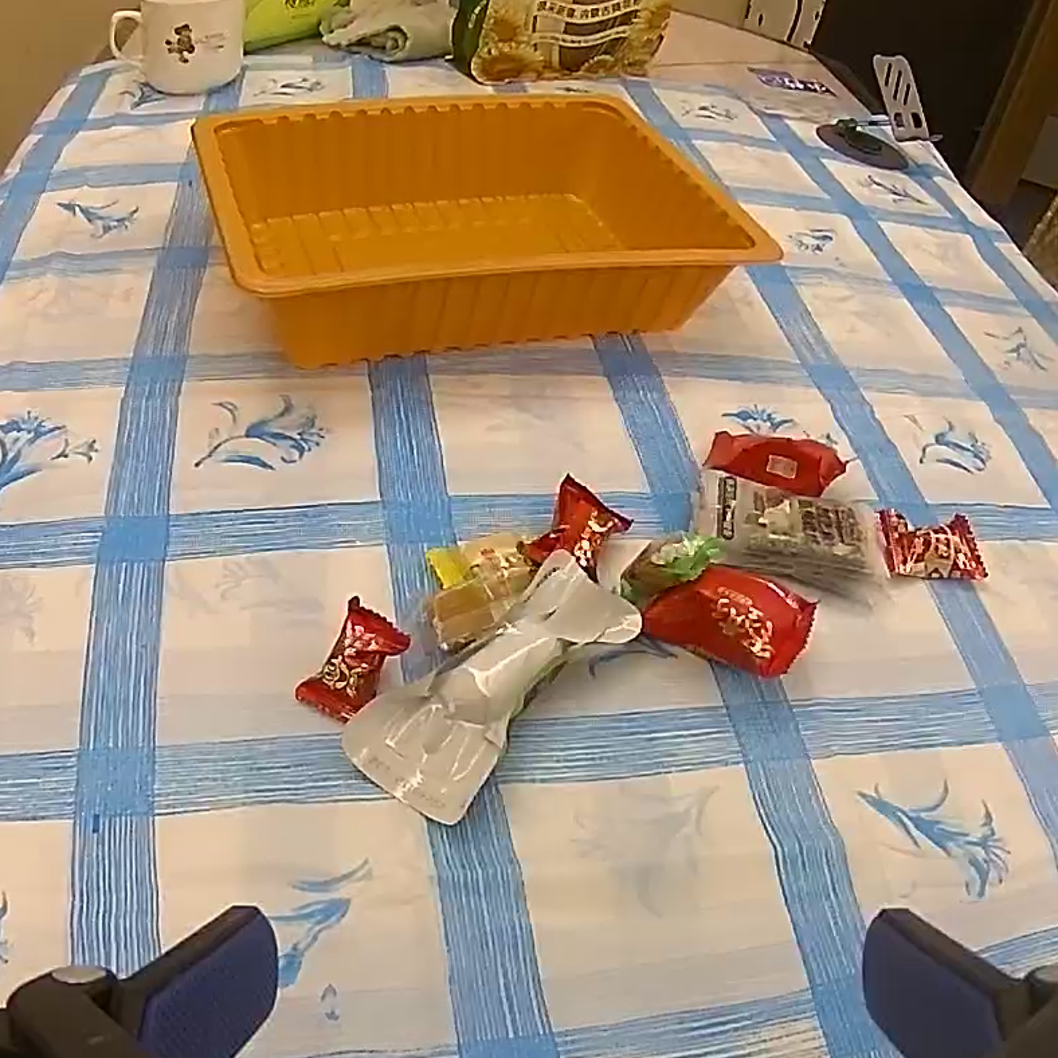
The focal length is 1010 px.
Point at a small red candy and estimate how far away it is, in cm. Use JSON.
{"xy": [349, 676], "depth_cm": 33.9}
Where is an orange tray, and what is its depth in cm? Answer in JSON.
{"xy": [462, 297], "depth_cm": 44.5}
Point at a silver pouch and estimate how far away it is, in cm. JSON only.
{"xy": [485, 686], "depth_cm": 33.6}
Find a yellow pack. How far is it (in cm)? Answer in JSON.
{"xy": [481, 592], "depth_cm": 36.9}
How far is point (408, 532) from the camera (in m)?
0.404
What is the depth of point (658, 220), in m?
0.551
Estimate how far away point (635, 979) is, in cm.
30.7
